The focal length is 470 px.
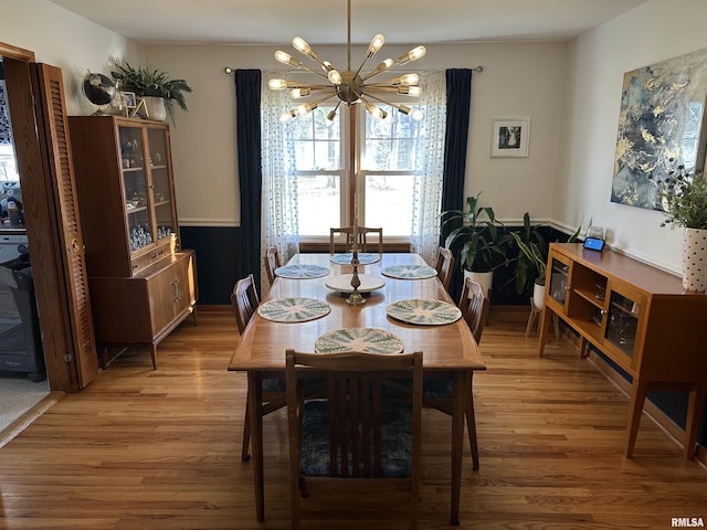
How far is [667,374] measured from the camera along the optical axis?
2291mm

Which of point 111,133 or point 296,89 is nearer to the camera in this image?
point 296,89

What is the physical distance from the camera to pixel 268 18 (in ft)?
10.6

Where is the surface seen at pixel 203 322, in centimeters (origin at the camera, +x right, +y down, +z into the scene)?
(-138, 54, 439)

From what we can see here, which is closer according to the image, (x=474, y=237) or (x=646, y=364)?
(x=646, y=364)

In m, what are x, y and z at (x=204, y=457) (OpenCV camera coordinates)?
(-0.76, 0.99, 2.44)

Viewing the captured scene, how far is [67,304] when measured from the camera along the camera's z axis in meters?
2.96

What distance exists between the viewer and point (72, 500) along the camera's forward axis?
84.4 inches

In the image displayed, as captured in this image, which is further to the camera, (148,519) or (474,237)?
(474,237)

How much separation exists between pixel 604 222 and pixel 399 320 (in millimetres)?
2055

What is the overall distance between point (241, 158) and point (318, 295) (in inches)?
83.8

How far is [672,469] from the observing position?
2.34 meters

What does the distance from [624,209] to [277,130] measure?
280cm

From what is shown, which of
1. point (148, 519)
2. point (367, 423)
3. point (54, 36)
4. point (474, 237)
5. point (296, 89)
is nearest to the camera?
point (367, 423)

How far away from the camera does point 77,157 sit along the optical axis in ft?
10.2

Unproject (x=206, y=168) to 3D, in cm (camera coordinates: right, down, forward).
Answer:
(-135, -89, 435)

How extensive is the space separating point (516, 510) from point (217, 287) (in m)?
3.33

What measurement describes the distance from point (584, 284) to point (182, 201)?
3.45 m

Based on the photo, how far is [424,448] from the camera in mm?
2527

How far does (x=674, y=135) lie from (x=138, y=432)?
11.1 ft

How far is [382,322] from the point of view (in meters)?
2.21

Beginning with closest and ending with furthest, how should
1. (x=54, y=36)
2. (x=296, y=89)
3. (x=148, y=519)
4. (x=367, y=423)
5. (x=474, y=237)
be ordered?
1. (x=367, y=423)
2. (x=148, y=519)
3. (x=296, y=89)
4. (x=54, y=36)
5. (x=474, y=237)

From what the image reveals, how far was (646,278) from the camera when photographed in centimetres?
250
